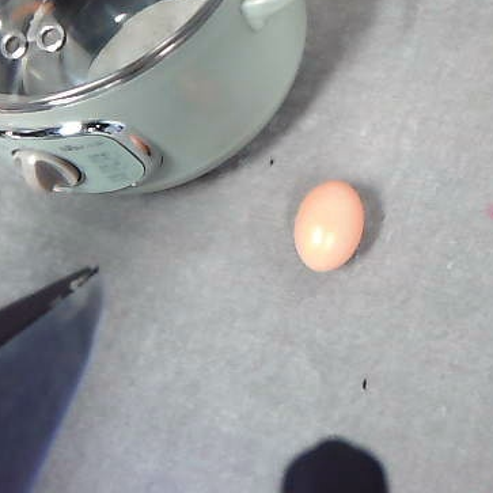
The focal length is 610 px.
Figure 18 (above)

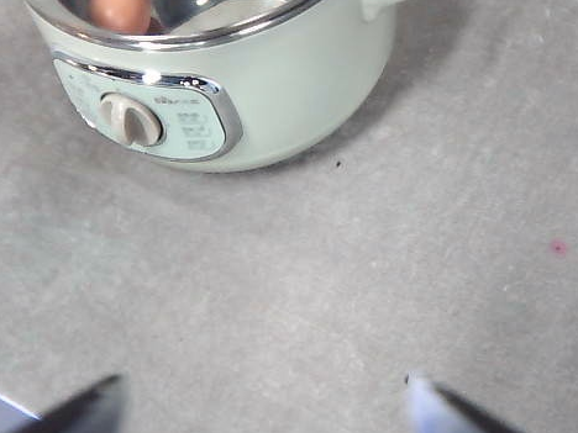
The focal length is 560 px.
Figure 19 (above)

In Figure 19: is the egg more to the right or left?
left

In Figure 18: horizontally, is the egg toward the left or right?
right

